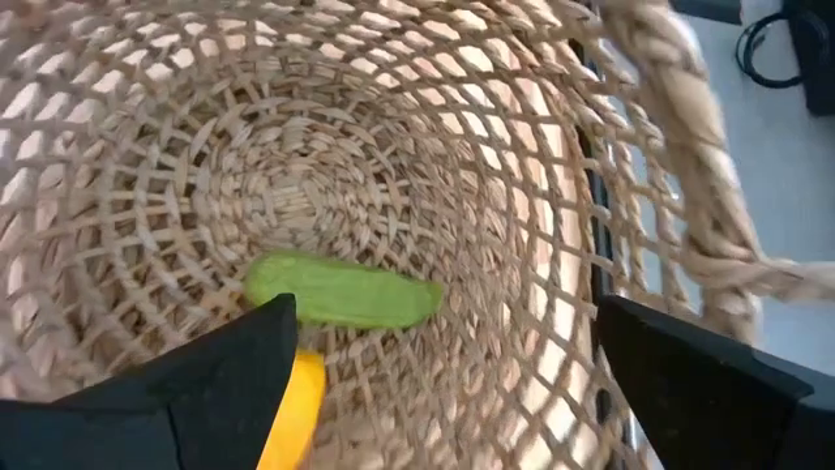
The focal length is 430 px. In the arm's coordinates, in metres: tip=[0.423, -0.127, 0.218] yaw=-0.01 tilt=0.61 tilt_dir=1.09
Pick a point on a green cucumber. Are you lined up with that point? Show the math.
Green cucumber: at (342, 290)
Where the gripper would land if lowered vertically: (351, 313)
Offset right in the image ~ -0.006 m
Offset up in the image ~ 0.014 m
Image right, in the arm's axes = (cos(yaw), sin(yaw)) = (cos(-0.01), sin(-0.01)) = (1.000, -0.010)
Image up, in the arm's axes = (-sin(yaw), cos(yaw)) = (0.010, 1.000)
Move = offset right * image right + offset up * image up = -0.006 * (1.000, -0.010) + 0.014 * (0.010, 1.000) = (-0.006, 0.014) m
Target = tip + move = (0.423, -0.127) + (-0.006, 0.014) = (0.417, -0.113) m
Distance to move = sqrt((-0.006)**2 + 0.014**2) = 0.015 m
Lined up (within 0.02 m)? 0.015 < 0.02, so yes
